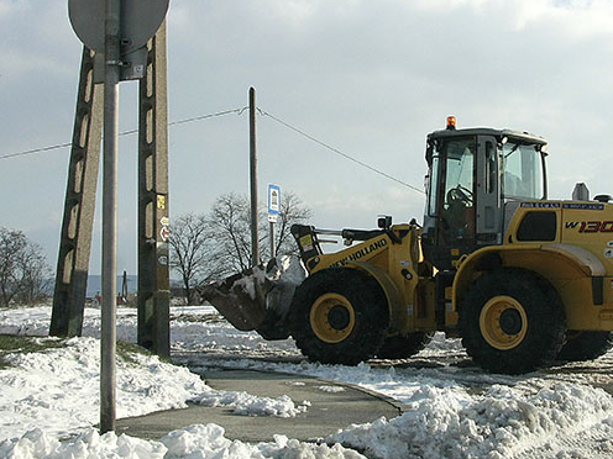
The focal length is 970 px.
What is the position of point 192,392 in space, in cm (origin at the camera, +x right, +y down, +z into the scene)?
(-109, 158, 962)

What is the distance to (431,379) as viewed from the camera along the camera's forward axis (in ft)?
35.7

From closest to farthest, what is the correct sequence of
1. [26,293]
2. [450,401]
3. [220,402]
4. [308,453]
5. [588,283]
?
[308,453] < [450,401] < [220,402] < [588,283] < [26,293]

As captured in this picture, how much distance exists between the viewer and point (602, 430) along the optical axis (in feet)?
22.4

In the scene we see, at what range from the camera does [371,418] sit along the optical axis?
796cm

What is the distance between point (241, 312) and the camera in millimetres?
13973

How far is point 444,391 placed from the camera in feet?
27.0

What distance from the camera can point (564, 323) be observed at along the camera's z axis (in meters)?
11.2

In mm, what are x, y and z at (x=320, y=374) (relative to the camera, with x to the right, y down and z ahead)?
(173, 1695, 11481)

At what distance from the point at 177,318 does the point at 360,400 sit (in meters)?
14.2

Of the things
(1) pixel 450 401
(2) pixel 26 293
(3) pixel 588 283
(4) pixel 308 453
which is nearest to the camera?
(4) pixel 308 453

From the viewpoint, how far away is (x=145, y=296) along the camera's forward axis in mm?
12374

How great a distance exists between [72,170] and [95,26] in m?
6.63

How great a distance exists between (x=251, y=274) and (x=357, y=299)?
2.08 metres

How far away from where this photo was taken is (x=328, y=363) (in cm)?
1282

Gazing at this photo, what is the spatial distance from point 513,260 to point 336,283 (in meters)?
2.46

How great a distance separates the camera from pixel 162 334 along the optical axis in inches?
487

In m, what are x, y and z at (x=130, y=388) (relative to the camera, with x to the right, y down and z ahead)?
(-1.63, 1.48, 9.36)

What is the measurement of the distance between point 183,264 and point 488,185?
69905 millimetres

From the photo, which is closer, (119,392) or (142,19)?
(142,19)

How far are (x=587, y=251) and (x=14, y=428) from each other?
6797 millimetres

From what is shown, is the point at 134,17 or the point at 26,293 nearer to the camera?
the point at 134,17

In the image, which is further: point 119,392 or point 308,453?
point 119,392
